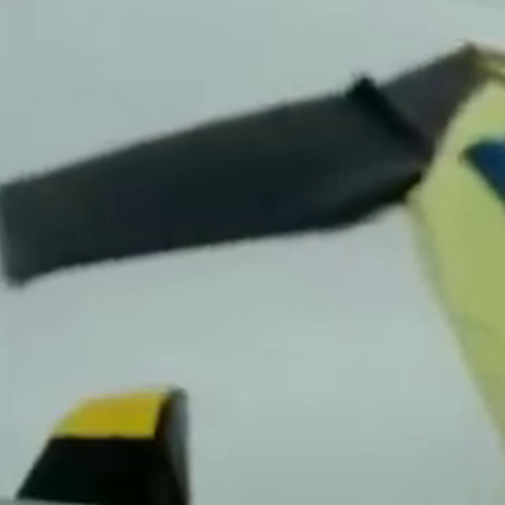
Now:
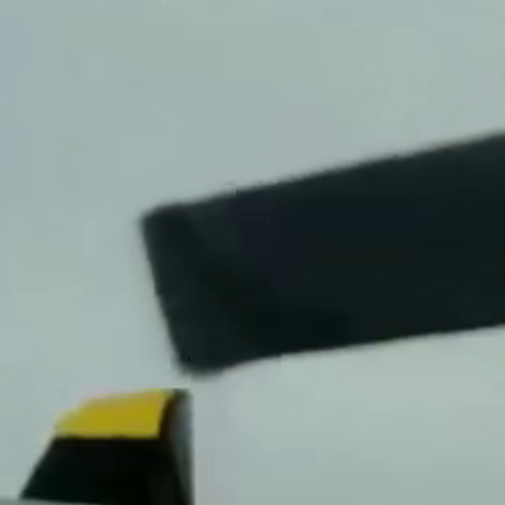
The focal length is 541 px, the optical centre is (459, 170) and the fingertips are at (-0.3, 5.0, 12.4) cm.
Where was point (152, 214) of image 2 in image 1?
out of view
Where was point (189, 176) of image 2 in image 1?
[32, 154]
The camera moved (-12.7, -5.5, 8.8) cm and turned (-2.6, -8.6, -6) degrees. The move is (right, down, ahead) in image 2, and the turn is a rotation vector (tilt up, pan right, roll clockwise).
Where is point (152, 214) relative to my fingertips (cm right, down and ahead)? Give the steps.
Match in image 1: out of view, so can't triangulate
Depth ≈ 23.7 cm
Right of the camera ≈ -15.2 cm
Down from the camera ≈ 2.2 cm
Offset = (right, down, depth) − fingertips = (-15.2, 2.2, 23.7) − (-0.3, 5.0, 12.4) = (-14.9, -2.8, 11.3) cm
Between the fingers? no
